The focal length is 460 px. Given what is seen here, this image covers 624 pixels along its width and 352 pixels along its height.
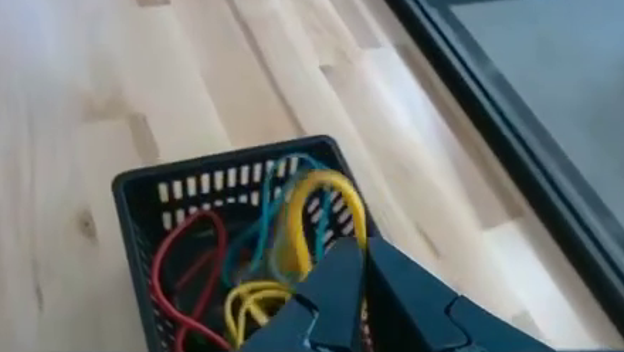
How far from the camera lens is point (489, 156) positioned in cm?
34.2

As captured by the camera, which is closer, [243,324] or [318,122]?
[243,324]

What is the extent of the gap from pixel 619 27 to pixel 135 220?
2544 mm

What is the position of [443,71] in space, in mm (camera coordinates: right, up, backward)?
(108, 85, -377)

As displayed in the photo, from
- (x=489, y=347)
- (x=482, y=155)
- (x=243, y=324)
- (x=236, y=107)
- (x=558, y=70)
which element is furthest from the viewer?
(x=558, y=70)

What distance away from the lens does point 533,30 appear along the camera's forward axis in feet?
6.44

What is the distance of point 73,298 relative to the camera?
23.0 cm

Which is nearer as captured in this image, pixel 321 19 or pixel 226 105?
pixel 226 105

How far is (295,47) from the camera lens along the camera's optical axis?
1.178 ft

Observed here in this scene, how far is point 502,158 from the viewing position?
34.0cm

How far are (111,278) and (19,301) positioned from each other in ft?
0.14

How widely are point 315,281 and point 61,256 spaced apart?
20.7cm

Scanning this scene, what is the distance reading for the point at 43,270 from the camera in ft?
0.77

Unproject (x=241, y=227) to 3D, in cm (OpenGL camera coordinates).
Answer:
(-3.8, -2.9, -25.8)

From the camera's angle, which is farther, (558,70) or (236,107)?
(558,70)

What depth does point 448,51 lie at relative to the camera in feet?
1.23

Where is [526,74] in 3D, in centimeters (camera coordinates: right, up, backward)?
(84.4, 39.8, -178.6)

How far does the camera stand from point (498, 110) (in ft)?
1.15

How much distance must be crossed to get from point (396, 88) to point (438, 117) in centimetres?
3.9

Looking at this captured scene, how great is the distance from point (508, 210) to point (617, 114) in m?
1.82

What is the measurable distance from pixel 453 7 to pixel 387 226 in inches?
73.64

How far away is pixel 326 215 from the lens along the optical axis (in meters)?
0.25

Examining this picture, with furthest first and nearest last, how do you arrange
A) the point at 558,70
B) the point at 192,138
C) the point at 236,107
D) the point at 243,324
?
the point at 558,70, the point at 236,107, the point at 192,138, the point at 243,324
